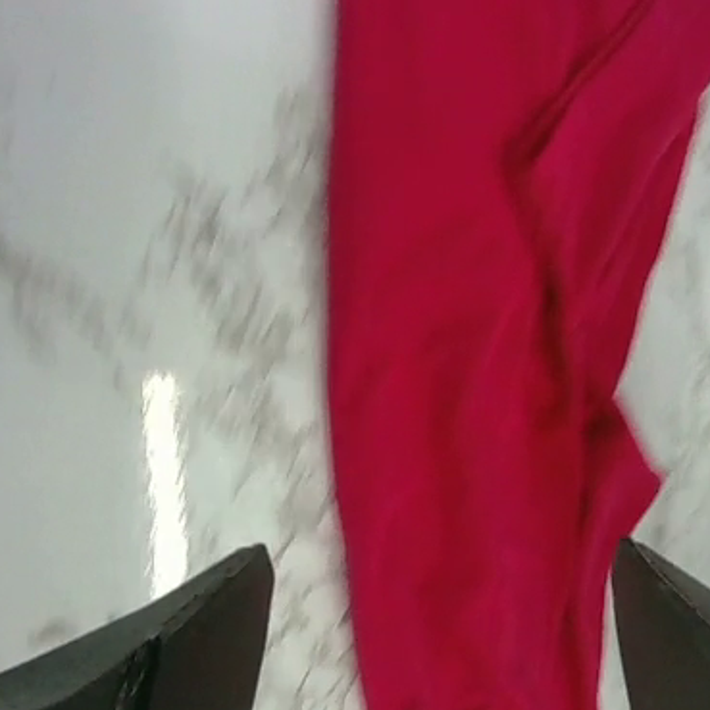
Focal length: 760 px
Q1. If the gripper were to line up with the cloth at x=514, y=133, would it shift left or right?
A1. right

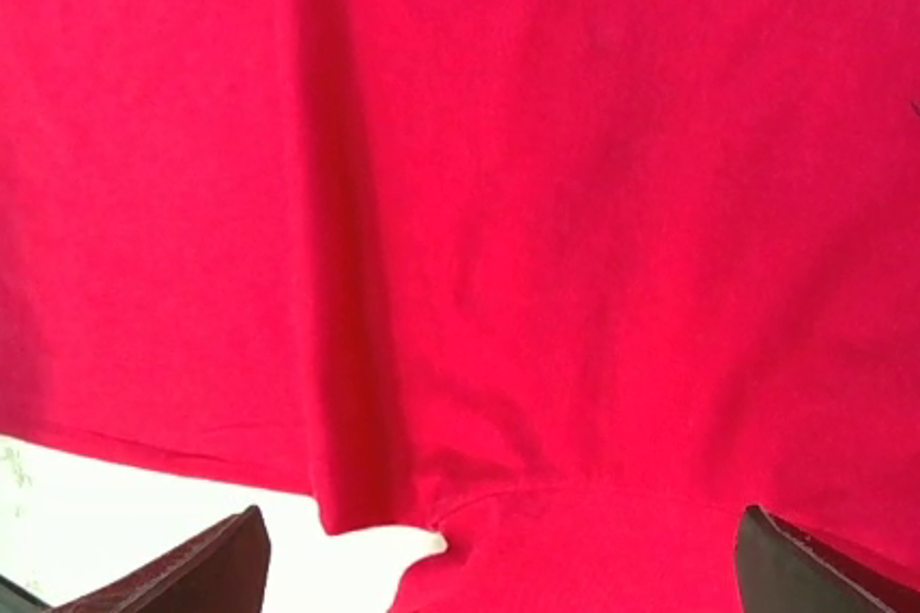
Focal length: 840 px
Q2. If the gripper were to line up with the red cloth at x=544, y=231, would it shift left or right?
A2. right

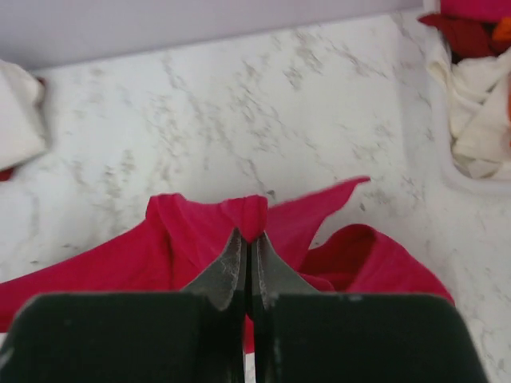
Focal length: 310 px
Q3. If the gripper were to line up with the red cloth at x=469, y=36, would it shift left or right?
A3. right

